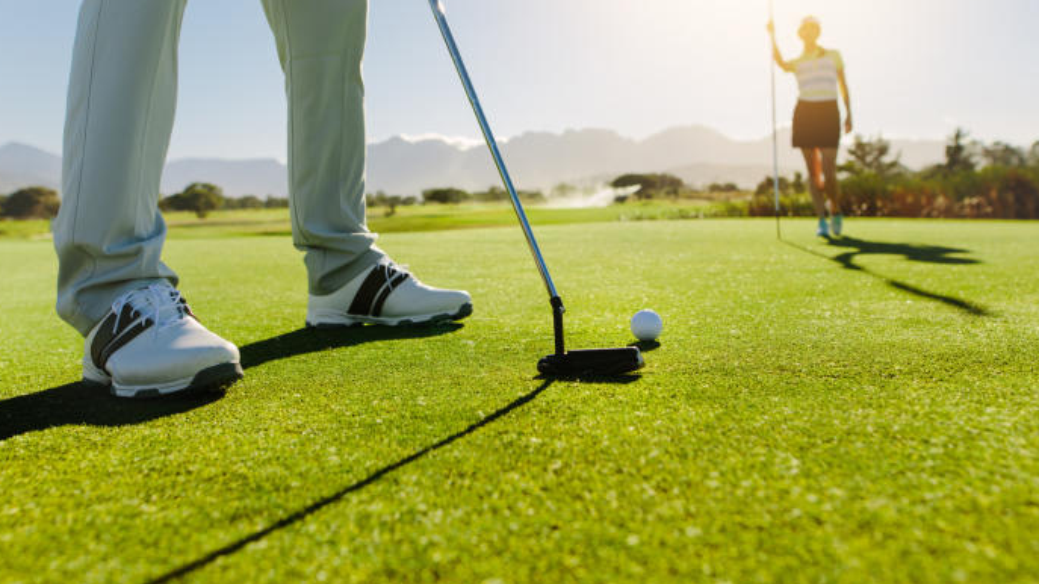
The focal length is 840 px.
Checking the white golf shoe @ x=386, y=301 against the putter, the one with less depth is the putter.
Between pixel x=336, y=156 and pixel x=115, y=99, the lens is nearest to pixel x=115, y=99.
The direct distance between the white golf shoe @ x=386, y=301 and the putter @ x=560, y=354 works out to 44.0 cm.
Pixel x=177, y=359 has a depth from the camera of 97.8 cm.
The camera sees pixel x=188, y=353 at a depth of 98.2 cm.
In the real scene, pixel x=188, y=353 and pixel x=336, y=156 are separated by 51.8 cm, point to point.
